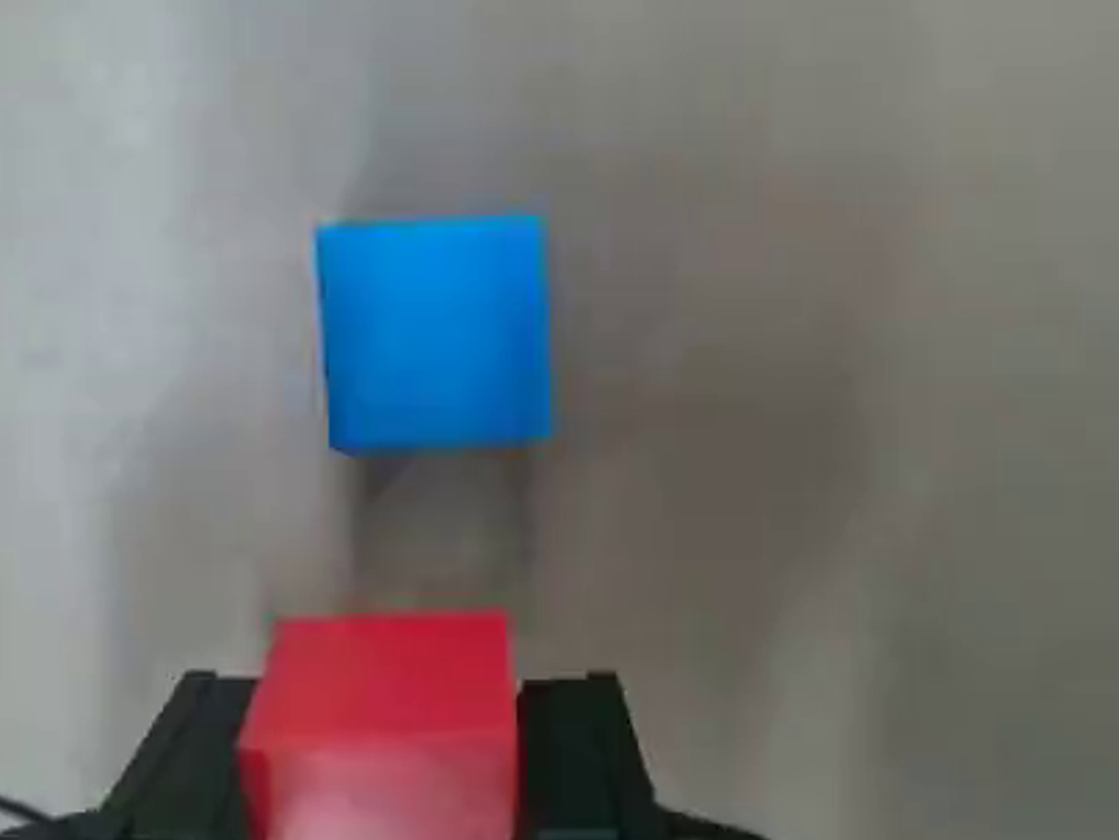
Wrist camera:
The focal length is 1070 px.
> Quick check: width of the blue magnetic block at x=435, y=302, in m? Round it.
0.03 metres.
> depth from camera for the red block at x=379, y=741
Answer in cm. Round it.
12 centimetres.
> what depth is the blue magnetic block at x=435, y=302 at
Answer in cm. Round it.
16 centimetres.
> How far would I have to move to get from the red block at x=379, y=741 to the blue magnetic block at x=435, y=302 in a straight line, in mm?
67 millimetres.
